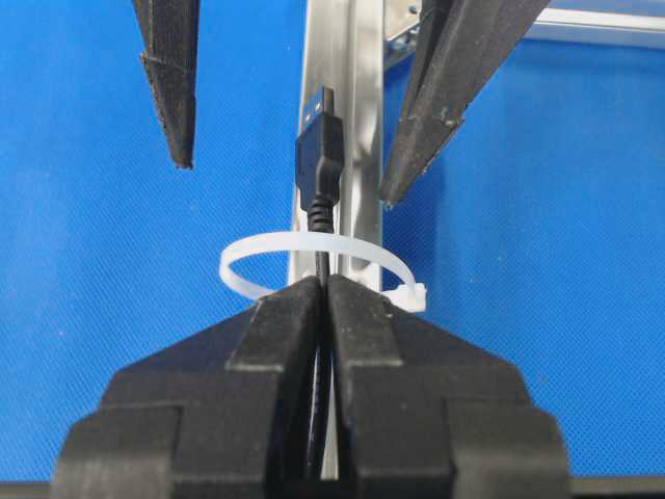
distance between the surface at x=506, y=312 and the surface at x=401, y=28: 10.8 cm
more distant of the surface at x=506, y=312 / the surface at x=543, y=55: The surface at x=543, y=55
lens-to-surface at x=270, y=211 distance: 23.7 cm
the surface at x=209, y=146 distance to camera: 25.0 cm
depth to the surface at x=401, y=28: 24.5 cm
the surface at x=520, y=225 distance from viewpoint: 23.6 cm
